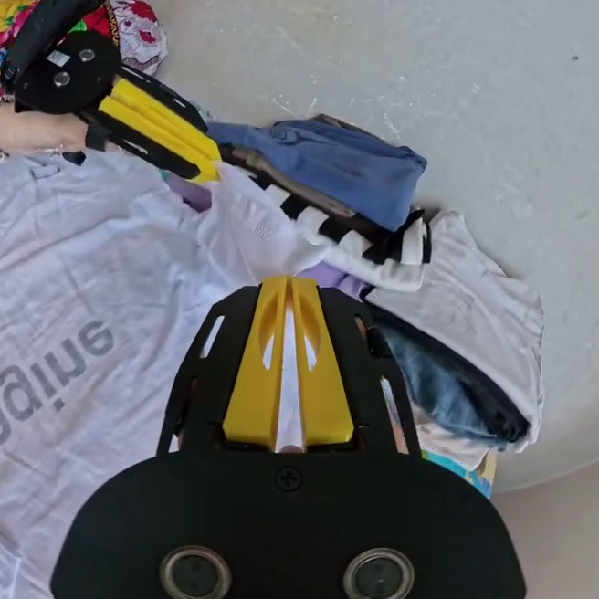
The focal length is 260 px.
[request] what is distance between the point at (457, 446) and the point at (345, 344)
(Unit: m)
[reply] 0.330
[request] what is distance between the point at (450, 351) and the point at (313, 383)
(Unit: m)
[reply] 0.223
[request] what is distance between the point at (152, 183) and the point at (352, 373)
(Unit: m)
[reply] 0.379
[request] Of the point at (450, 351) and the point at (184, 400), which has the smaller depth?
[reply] point at (184, 400)
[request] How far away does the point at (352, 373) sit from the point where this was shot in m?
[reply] 0.075
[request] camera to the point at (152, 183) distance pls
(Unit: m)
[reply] 0.311
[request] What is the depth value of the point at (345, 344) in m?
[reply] 0.083
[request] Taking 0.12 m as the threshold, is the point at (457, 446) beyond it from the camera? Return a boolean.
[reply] True
